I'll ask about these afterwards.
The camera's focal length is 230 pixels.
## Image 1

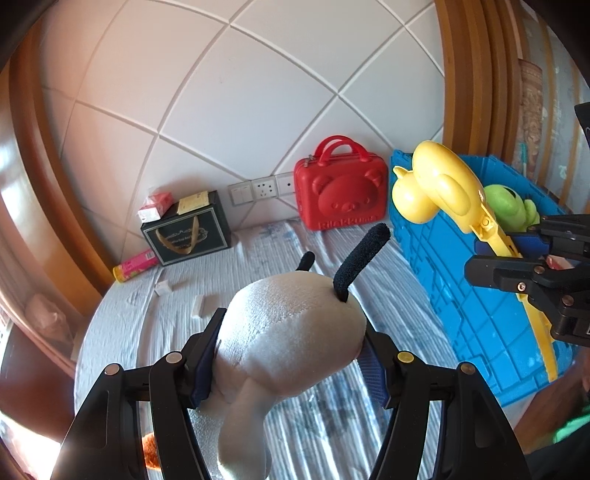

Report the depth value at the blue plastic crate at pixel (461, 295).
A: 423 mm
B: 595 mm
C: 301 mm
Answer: C
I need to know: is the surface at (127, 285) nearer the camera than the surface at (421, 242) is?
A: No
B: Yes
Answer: A
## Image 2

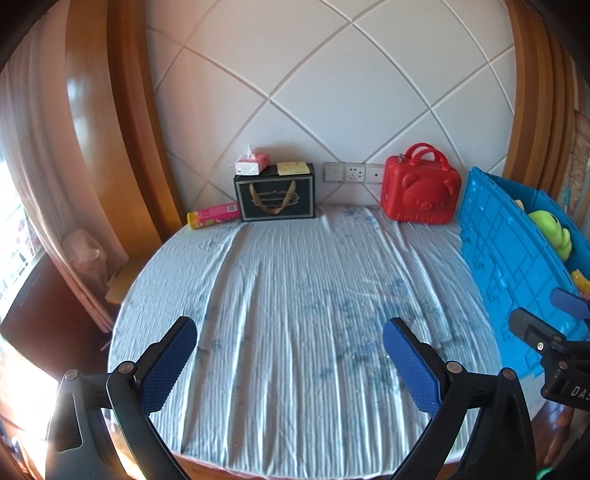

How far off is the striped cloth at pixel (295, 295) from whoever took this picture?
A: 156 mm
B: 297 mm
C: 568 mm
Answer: C
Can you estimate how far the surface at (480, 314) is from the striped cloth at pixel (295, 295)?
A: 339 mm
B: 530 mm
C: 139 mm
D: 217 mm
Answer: B
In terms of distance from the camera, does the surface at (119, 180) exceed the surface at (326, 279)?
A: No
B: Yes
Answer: B
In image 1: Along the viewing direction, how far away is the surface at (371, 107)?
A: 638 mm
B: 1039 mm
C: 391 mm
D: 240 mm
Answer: A
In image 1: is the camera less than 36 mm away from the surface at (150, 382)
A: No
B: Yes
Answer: A
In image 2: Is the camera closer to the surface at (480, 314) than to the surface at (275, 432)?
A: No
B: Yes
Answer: A
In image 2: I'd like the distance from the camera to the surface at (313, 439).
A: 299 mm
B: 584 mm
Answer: A
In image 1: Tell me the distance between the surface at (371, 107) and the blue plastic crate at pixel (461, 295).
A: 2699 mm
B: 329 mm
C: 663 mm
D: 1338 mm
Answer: C
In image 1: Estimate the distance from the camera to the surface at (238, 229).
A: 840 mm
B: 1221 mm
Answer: A
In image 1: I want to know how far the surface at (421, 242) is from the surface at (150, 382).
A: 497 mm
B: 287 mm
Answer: A
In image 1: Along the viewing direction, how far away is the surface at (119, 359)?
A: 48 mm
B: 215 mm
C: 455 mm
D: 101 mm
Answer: C
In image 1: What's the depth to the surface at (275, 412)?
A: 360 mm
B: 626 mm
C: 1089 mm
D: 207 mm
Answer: A
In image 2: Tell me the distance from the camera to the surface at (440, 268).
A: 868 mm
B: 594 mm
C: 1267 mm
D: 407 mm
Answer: B
